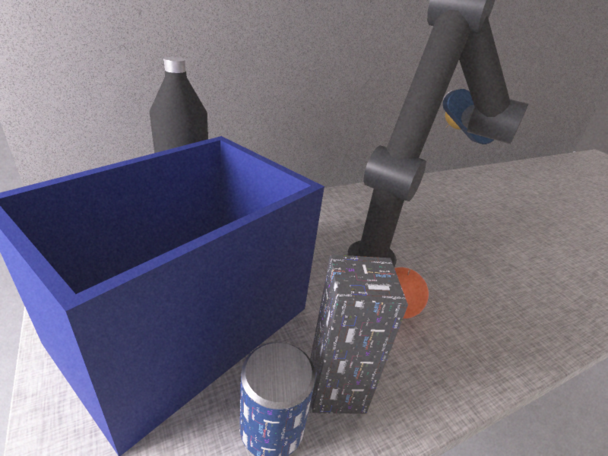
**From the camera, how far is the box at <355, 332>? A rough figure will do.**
Its depth is about 36 centimeters.

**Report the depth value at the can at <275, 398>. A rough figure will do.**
Estimated at 34 centimeters.

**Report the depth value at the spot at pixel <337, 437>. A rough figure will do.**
Depth: 43 centimeters.

